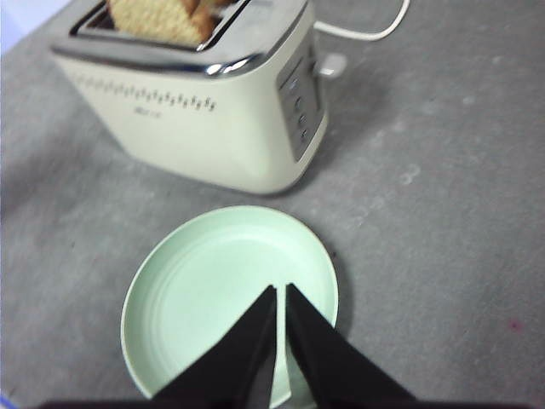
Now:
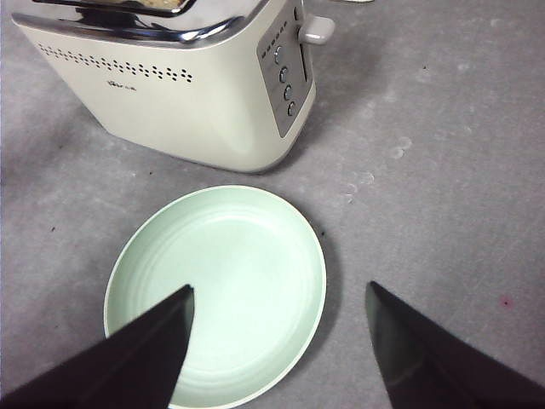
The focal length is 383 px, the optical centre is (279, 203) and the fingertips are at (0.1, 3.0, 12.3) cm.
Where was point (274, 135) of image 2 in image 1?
[288, 161]
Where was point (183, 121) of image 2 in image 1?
[203, 146]
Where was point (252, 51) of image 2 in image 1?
[271, 83]
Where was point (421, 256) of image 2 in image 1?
[430, 278]
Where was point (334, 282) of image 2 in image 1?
[345, 301]
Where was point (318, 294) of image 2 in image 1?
[330, 313]
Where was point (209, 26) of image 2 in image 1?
[233, 61]
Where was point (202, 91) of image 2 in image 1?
[223, 119]
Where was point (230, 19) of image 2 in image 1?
[251, 54]
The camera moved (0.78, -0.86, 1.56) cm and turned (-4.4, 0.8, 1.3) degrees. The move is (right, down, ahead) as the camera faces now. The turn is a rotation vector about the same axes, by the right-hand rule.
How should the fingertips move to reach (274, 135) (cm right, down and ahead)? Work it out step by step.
Same point in image 1: (288, 161)
Lens distortion: small
Corrected for the turn = (288, 161) rotated by (4.4, -0.8, -1.3) degrees = (281, 131)
Shift in x = 281 - 274 = 7 px, too small to triangulate
Depth ≈ 37.0 cm
Right of the camera = (x - centre x) * depth / focal length = (274 - 279) * 37.0 / 383 = -0.5 cm
Down from the camera = (y - centre y) * depth / focal length = (135 - 203) * 37.0 / 383 = -6.6 cm
Offset = (right, down, depth) - fingertips = (-0.5, -6.6, 37.0) - (0.1, 3.0, 12.3) = (-0.6, -9.6, 24.7) cm
Would the fingertips close on that exact spot? no
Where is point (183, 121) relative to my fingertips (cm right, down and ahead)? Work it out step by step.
Same point in image 1: (203, 146)
Lens distortion: small
Corrected for the turn = (203, 146) rotated by (4.4, -0.8, -1.3) degrees = (195, 117)
Shift in x = 195 - 183 = 12 px
Pixels from centre = 195 - 279 = -84 px
Depth = (focal length * move right - pixels from centre * move ahead) / shift = (383 * 0.78 - (-84) * 1.56) / 12 = (298.74 - (-131.04)) / 12 = 429.78 / 12 = 35.8 cm
Right of the camera = (x - centre x) * depth / focal length = (183 - 279) * 35.8 / 383 = -9.0 cm
Down from the camera = (y - centre y) * depth / focal length = (121 - 203) * 35.8 / 383 = -7.7 cm
Offset = (right, down, depth) - fingertips = (-9.0, -7.7, 35.8) - (0.1, 3.0, 12.3) = (-9.1, -10.7, 23.5) cm
Would the fingertips close on that exact spot? no
